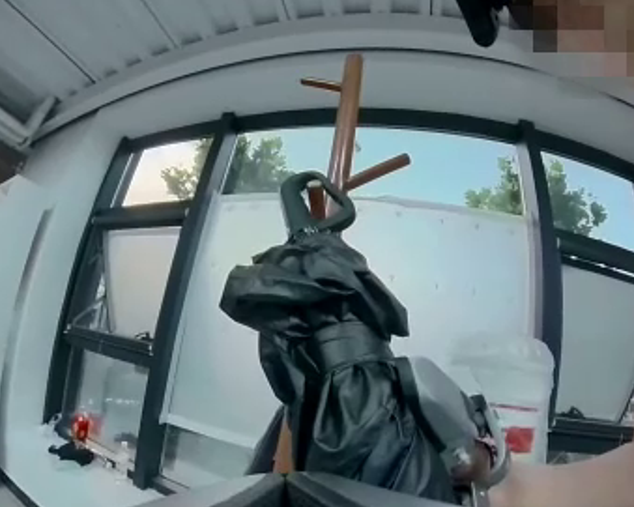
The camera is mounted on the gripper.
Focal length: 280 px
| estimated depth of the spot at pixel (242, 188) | 65.4 inches |
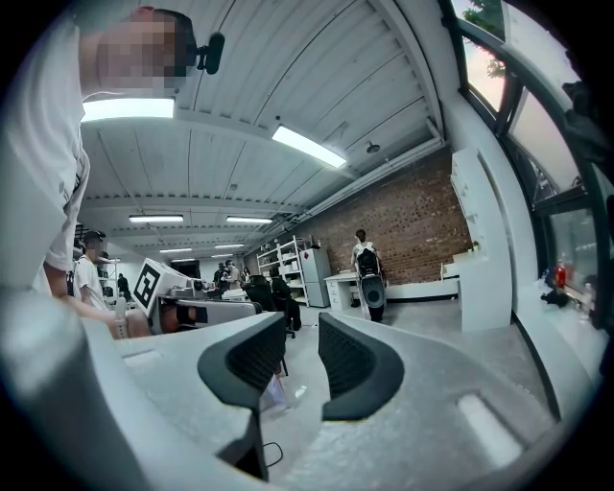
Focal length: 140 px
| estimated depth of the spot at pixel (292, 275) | 174.2 inches |
